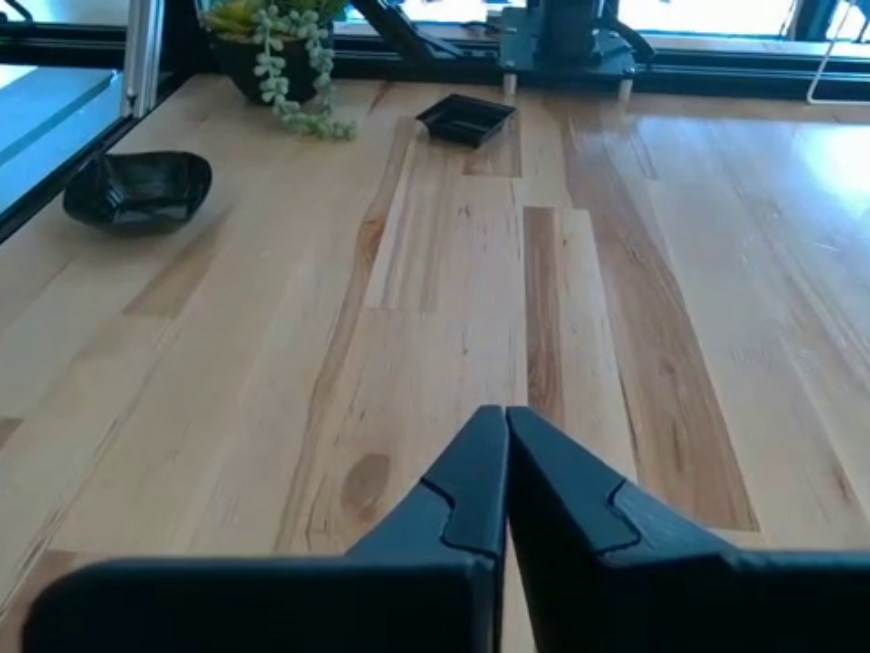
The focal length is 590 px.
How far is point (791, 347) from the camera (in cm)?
29.9
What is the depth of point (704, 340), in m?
0.302
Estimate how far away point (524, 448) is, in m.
0.086
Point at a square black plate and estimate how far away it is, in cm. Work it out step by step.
Position in the image: (463, 120)
Edges: (426, 111), (498, 129)
Size in pixels = √((498 − 426)² + (129 − 111)²) = 74 px
Real size ≈ 6.2 cm
Distance from the camera = focal length × real size / size in pixels = 590 × 6.2 / 74 = 49.4 cm
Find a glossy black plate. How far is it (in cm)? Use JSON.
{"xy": [136, 193], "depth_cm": 37.9}
